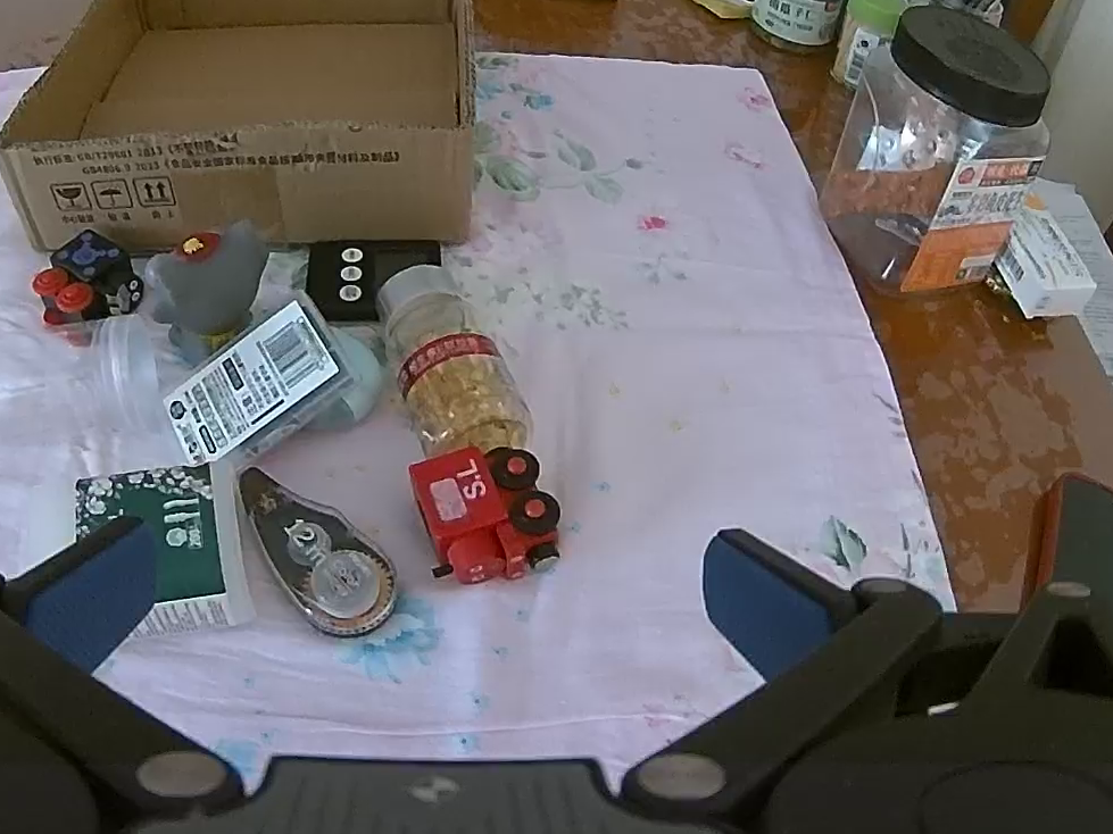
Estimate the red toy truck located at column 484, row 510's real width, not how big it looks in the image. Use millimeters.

Maybe 51mm.

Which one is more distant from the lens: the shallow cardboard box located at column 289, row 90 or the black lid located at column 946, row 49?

Looks like the shallow cardboard box.

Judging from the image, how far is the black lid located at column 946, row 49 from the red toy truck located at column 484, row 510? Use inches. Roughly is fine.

Best guess: 13in.

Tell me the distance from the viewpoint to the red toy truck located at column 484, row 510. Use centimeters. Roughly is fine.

The camera is 32cm from the red toy truck located at column 484, row 510.

